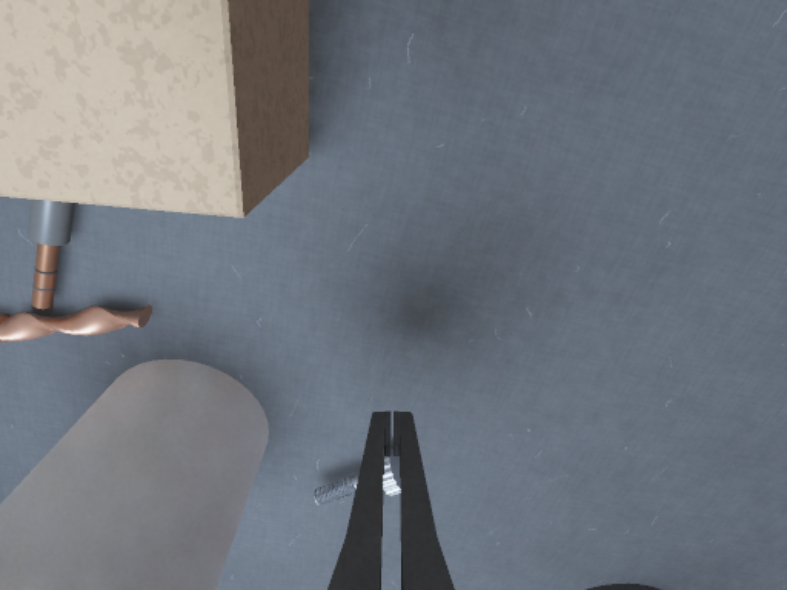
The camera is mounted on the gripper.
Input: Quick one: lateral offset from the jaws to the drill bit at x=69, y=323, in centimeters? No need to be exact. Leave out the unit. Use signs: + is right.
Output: -12
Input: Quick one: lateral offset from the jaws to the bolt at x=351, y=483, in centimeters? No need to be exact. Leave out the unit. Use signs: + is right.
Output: -2
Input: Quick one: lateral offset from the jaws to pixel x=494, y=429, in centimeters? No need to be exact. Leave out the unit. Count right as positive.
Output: 5
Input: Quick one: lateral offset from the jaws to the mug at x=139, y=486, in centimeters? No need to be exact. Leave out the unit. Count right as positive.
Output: -8
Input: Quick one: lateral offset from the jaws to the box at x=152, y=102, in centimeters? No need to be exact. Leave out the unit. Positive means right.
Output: -4
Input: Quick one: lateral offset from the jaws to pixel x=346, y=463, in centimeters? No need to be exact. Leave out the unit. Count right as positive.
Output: -2
